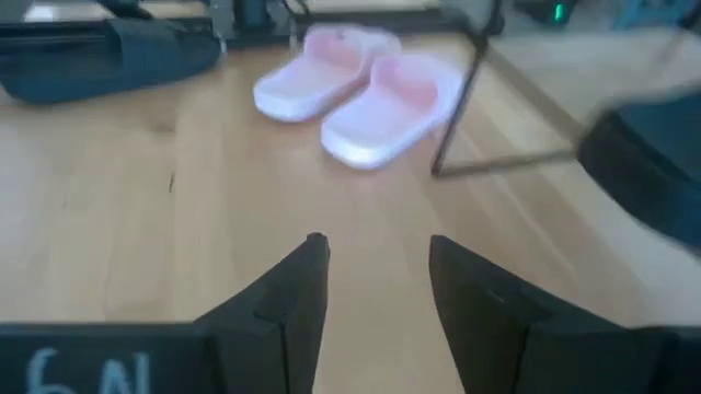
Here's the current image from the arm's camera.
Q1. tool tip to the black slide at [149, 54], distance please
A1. 447 millimetres

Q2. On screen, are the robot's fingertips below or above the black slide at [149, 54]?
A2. below

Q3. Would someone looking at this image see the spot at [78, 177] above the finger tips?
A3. yes

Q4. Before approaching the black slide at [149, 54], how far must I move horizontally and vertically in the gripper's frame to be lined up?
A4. left: 252 millimetres / up: 67 millimetres

